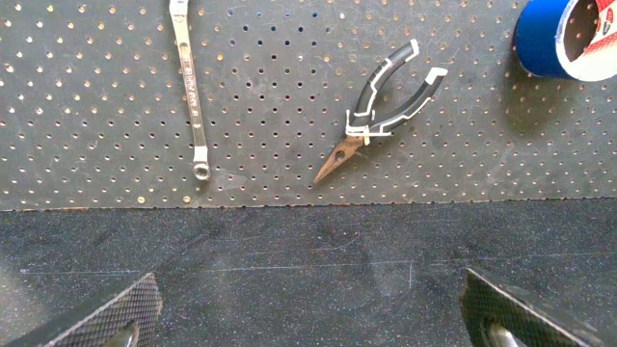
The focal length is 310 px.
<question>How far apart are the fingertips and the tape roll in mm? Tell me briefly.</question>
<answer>324 millimetres.</answer>
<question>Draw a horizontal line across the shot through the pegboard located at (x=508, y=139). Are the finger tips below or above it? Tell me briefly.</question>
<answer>The finger tips appear below the pegboard located at (x=508, y=139) in the shot.</answer>
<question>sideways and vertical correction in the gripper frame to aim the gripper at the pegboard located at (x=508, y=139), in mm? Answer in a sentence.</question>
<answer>Move the gripper 222 millimetres right and 51 millimetres down.</answer>
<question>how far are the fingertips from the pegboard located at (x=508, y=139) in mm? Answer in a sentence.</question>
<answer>I estimate 366 millimetres.</answer>
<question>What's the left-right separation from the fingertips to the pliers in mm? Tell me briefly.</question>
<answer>Best guess: 45 millimetres right.</answer>
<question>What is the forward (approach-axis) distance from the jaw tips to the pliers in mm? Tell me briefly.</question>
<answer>Close to 227 millimetres.</answer>
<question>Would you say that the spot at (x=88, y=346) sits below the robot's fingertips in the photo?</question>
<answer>Yes.</answer>
